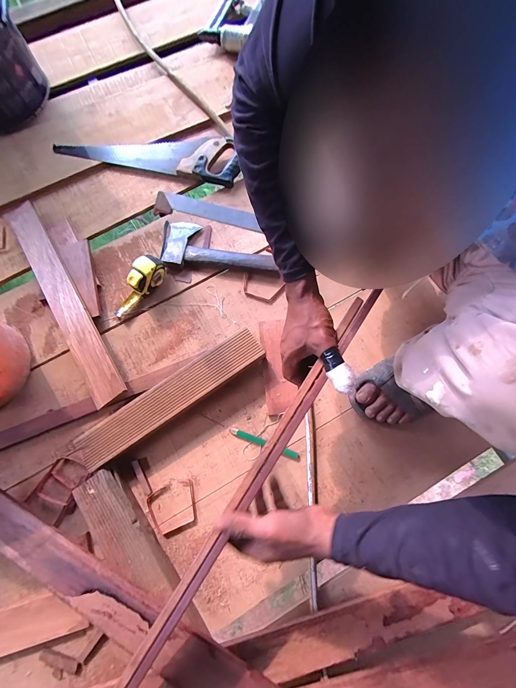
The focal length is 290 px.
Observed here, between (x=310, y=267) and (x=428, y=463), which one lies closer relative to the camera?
(x=310, y=267)

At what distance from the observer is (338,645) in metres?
0.45

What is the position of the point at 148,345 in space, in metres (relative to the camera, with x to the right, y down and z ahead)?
(-0.231, 0.004, 0.607)

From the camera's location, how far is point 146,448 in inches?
21.96

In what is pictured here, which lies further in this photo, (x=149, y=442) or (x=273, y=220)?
(x=149, y=442)

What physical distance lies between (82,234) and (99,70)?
0.60 metres

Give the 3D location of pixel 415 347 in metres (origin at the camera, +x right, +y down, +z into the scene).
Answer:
(0.207, 0.004, 0.379)

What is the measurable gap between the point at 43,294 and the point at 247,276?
0.45 m

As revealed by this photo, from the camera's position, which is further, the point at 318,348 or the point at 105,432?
the point at 105,432

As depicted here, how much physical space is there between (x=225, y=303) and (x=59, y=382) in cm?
37.9

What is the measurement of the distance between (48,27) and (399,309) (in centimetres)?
130.6

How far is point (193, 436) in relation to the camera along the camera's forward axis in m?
0.56

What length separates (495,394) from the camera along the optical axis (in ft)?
0.65

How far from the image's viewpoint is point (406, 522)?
307 mm

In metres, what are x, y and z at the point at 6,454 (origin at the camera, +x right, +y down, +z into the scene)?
(-0.485, 0.213, 0.556)

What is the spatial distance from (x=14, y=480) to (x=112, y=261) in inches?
18.81

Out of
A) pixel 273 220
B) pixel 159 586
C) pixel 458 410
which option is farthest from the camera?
pixel 159 586

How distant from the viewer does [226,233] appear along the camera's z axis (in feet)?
2.20

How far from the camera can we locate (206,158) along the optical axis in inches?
26.89

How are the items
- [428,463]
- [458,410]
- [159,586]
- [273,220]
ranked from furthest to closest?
[428,463], [159,586], [273,220], [458,410]

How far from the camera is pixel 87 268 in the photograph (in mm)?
619

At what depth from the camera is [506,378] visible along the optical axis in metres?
0.19

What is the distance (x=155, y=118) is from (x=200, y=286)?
477mm
